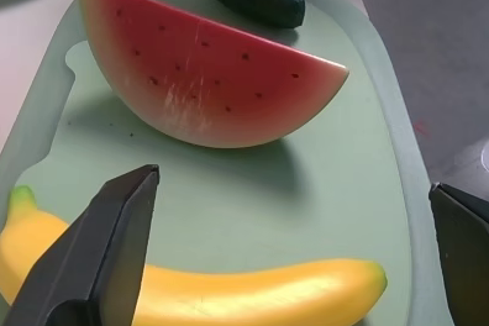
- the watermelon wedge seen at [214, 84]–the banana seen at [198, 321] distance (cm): 11
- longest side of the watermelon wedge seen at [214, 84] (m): 0.12
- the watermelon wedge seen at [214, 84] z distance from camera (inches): 9
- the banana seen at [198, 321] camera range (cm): 17
